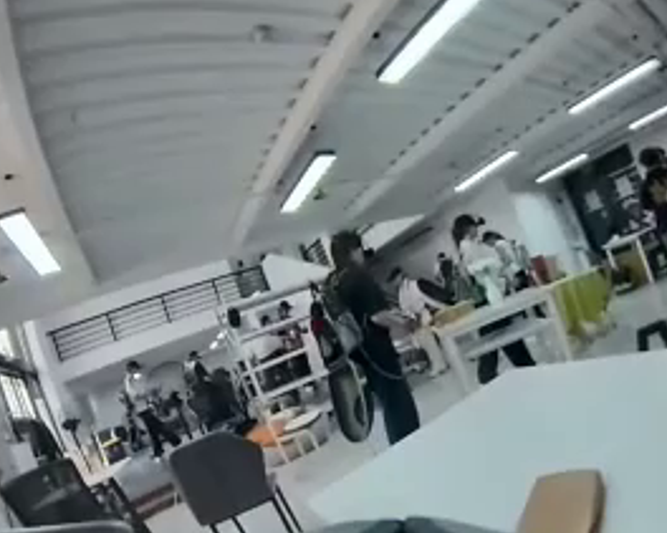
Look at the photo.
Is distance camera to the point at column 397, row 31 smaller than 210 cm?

no

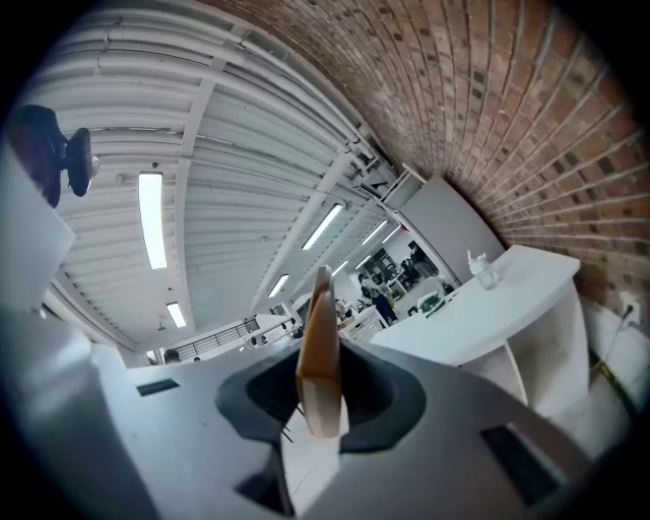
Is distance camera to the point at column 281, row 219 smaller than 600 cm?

yes

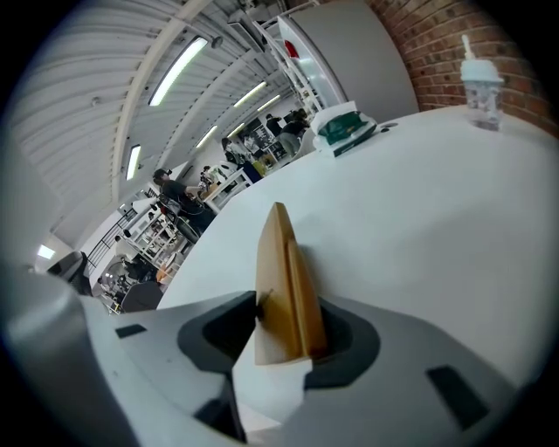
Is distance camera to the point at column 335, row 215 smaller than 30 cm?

yes

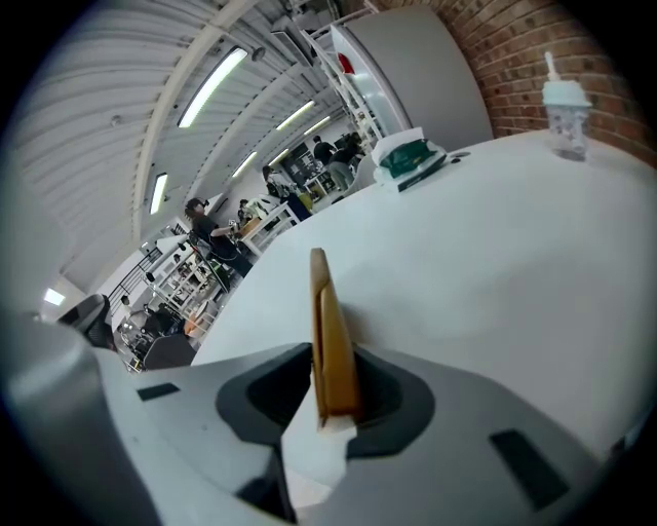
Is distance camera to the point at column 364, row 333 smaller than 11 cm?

no

